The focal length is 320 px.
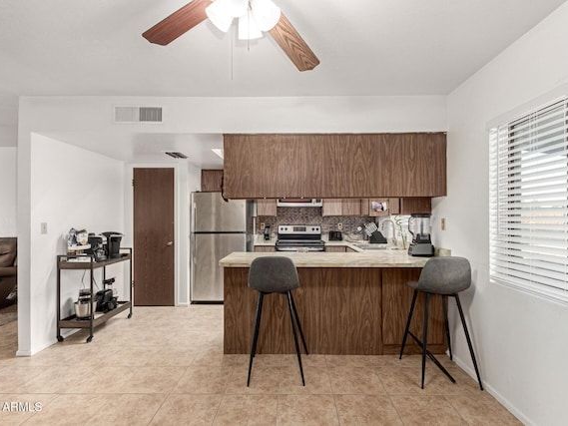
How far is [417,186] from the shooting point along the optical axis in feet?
10.1

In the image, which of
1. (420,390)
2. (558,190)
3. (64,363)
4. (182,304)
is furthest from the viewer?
(182,304)

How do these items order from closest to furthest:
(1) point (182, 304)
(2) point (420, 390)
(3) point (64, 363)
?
(2) point (420, 390)
(3) point (64, 363)
(1) point (182, 304)

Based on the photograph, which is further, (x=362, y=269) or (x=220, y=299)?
(x=220, y=299)

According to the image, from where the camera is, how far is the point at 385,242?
4.89 metres

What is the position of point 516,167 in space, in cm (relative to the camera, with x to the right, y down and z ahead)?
(158, -31, 216)

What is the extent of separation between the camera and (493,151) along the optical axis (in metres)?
2.35

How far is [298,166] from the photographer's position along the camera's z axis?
3105 millimetres

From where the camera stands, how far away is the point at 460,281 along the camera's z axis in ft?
8.07

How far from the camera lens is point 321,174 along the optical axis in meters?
3.10

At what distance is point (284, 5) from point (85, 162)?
10.7 ft

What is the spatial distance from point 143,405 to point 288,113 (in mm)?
2648

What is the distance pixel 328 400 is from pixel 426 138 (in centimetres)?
244

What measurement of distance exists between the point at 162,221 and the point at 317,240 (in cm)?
234

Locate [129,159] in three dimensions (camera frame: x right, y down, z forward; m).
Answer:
(-2.15, -0.75, 4.55)

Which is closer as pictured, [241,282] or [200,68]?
[200,68]

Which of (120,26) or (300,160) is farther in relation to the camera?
(300,160)

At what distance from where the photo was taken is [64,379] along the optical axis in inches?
104

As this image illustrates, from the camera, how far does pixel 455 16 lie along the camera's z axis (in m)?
1.82

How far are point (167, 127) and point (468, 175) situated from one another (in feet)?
9.01

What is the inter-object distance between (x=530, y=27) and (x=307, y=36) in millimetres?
1346

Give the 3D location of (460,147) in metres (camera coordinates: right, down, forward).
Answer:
(1.55, -0.58, 2.80)

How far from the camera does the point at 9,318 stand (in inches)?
165
